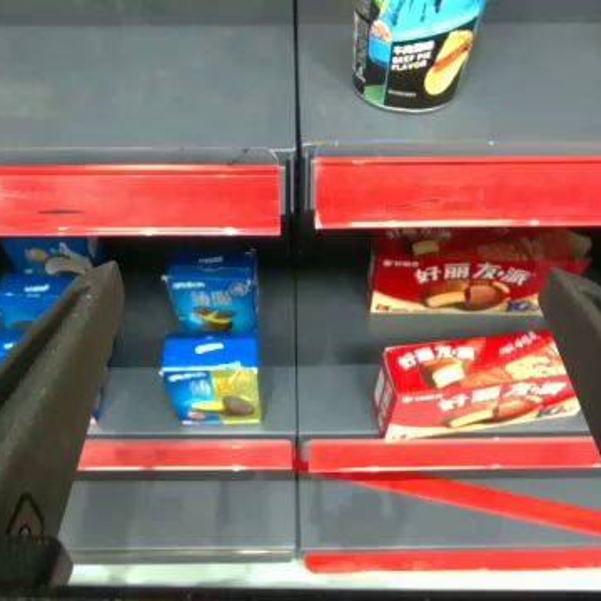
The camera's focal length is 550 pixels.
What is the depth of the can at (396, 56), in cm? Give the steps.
True size ~ 6.8 cm
Opposite edges: (354, 56), (468, 56)
Size in the image = 468 - 354 = 114 px
Depth = focal length * true size / size in the image = 550 * 6.8 / 114 = 32.8 cm
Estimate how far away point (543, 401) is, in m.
0.583
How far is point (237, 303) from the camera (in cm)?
61.3
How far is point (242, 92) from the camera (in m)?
0.354
